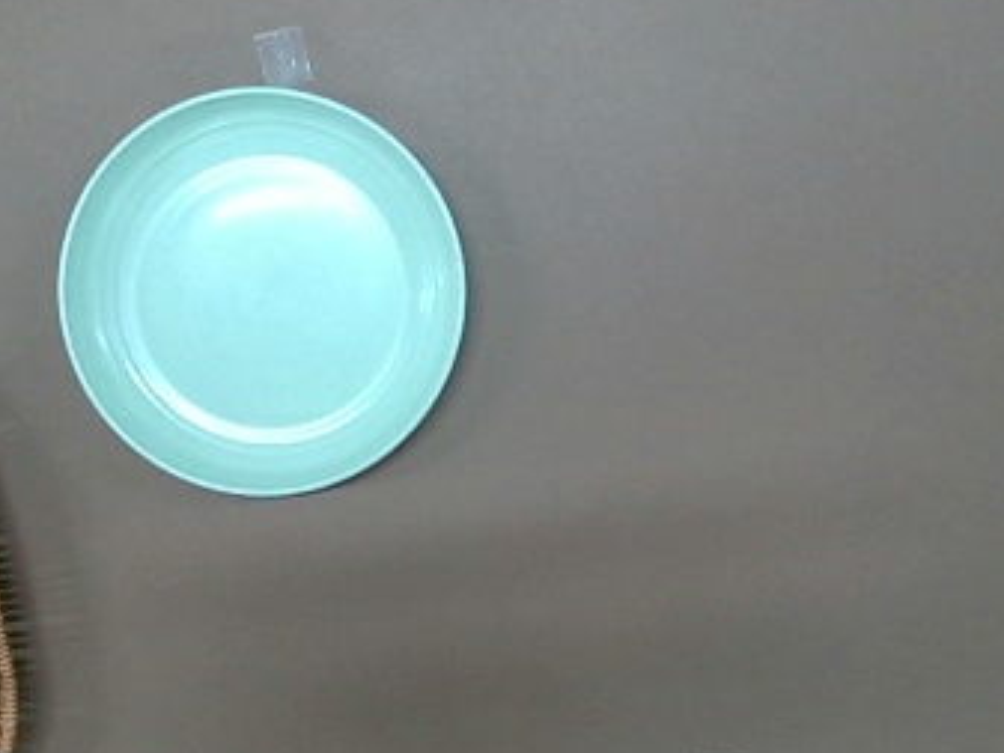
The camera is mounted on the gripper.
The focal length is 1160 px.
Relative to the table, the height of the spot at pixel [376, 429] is 1.6 cm.
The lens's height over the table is 58.1 cm.
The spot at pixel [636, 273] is 0.0 cm above the table.
